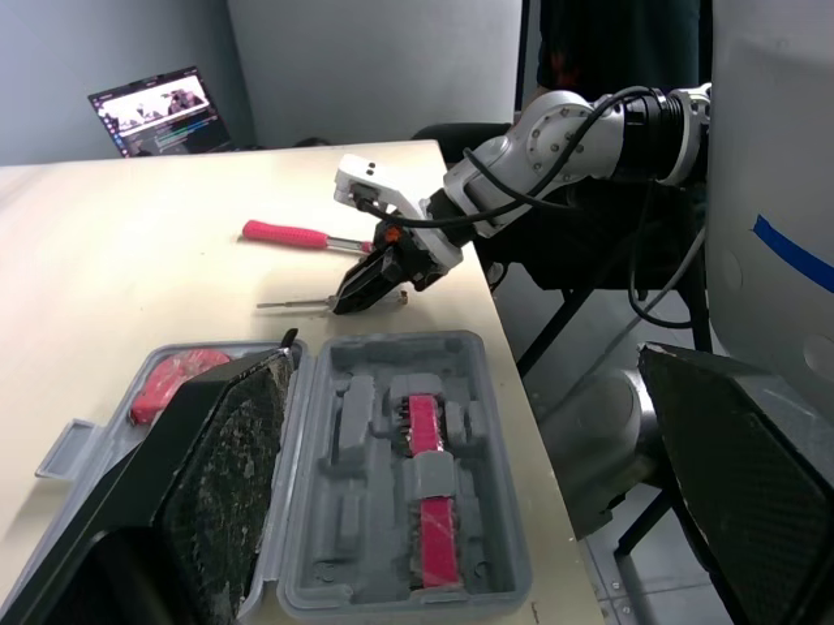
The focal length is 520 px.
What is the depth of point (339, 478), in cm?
28.7
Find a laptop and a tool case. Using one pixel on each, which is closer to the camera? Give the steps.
Laptop: pixel (158, 116), depth ≈ 90.6 cm
Tool case: pixel (336, 547), depth ≈ 25.5 cm
Compare the depths: 25.5 < 90.6
Closer: tool case
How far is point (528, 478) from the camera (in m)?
0.289
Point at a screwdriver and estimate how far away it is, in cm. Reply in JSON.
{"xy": [256, 231], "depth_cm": 52.7}
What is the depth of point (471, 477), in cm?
28.4
